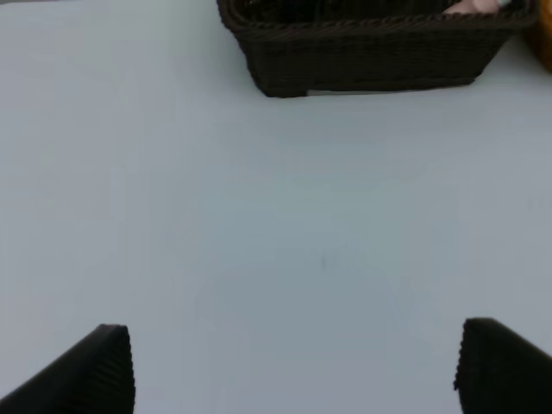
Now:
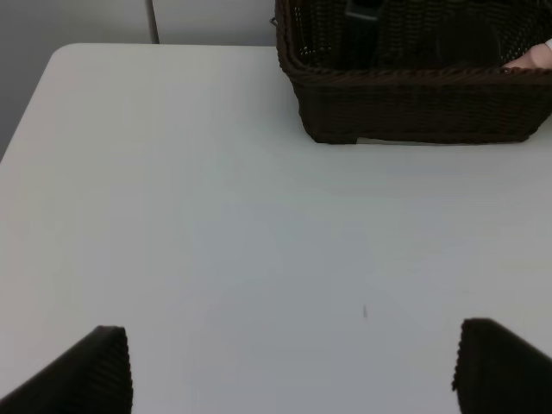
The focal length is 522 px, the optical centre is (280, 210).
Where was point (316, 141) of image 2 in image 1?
[267, 96]
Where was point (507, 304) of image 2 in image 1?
[453, 245]
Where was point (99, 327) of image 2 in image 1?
on the gripper
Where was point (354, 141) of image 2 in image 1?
[305, 94]
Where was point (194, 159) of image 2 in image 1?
[144, 122]
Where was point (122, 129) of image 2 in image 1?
[67, 94]
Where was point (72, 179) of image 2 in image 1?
[19, 151]
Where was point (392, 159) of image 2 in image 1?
[342, 110]
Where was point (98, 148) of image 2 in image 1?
[43, 116]
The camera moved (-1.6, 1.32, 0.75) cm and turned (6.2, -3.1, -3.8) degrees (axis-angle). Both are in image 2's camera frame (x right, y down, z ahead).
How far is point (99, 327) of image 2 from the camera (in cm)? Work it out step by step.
Same point in image 1: it moves with the camera, so can't triangulate
Estimated depth ~ 11.4 cm
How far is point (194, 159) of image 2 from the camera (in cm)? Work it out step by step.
Same point in image 1: (144, 122)
Lens distortion: small
Corrected for the turn = (144, 122) rotated by (-6.2, 3.1, 3.8) degrees = (179, 172)
Parallax in x = 179 - 194 = -15 px
Pixels from centre = 179 - 280 = -101 px
Depth = (focal length * move right - pixels from centre * move ahead) / parallax = (522 * (-1.6) - (-101) * 0.75) / (-15) = (-835.2 - (-75.75)) / (-15) = -759.45 / (-15) = 50.6 cm
